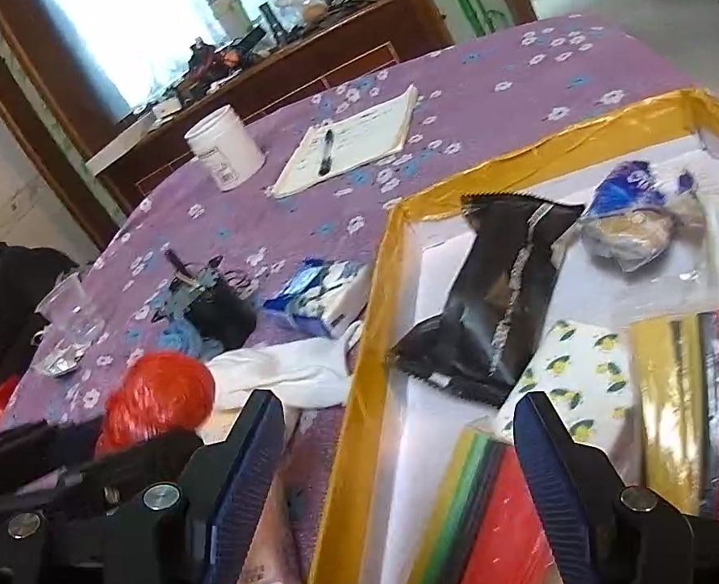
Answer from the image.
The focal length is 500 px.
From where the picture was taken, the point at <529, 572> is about 132 millimetres away.
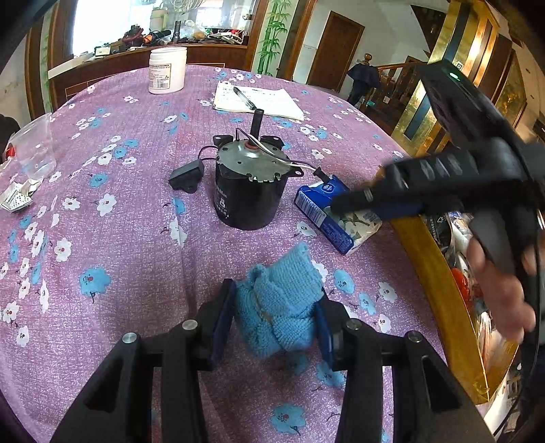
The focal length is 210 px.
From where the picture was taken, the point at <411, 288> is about 172 millimetres away.
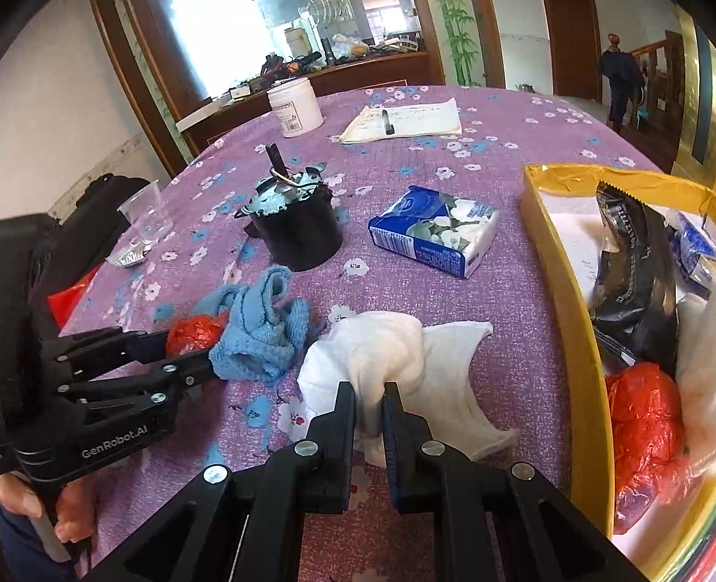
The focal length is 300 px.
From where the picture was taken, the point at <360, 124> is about 437 millimetres away.
